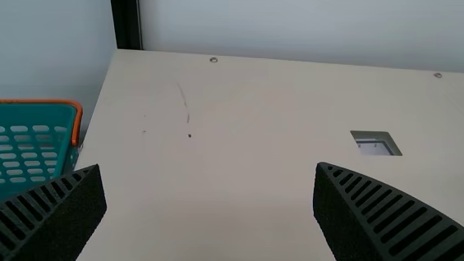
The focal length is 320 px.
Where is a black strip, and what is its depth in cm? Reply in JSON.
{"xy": [127, 17], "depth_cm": 51.5}
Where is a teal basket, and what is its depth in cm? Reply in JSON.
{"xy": [21, 141], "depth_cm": 53.3}
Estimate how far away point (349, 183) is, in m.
0.109
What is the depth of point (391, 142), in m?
0.460
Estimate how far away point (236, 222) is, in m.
0.335
